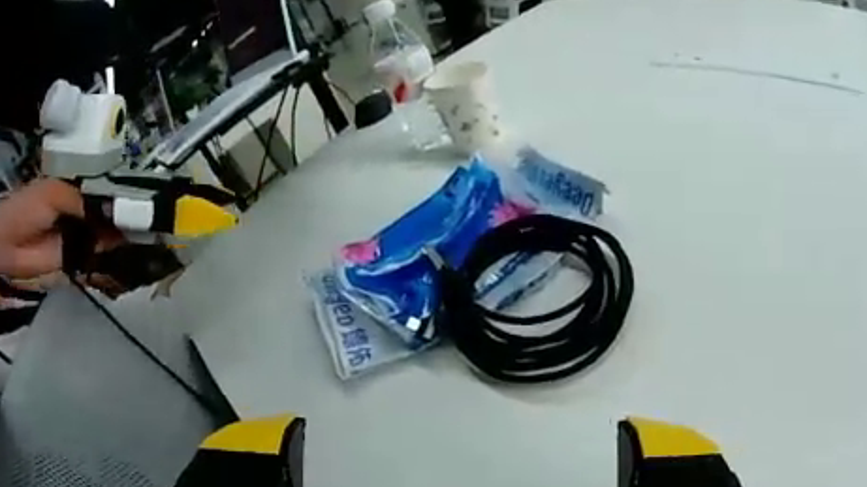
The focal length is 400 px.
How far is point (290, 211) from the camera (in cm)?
46.1
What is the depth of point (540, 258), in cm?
24.5
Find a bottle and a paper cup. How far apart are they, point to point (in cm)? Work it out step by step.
Bottle: pixel (403, 62), depth ≈ 37.8 cm
Paper cup: pixel (457, 91), depth ≈ 34.2 cm
Gap across the image ≈ 7.2 cm
Depth gap = 37.8 - 34.2 = 3.6 cm
Total distance = √(gap across the image² + depth gap²) = √(7.2² + 3.6²) = 8.0 cm
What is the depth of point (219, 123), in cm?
45.2
